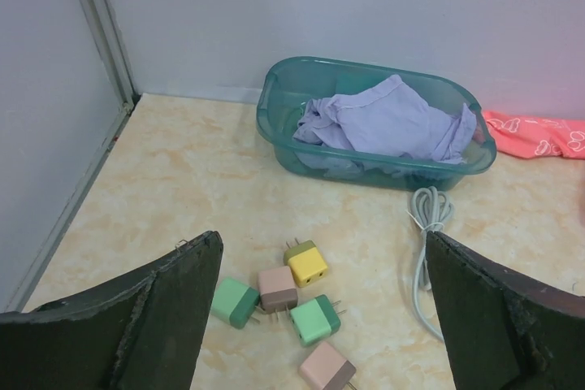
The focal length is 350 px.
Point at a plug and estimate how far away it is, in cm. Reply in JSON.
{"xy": [303, 259], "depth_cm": 42.9}
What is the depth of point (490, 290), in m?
0.093
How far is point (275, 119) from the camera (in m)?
0.562
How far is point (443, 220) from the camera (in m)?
0.491
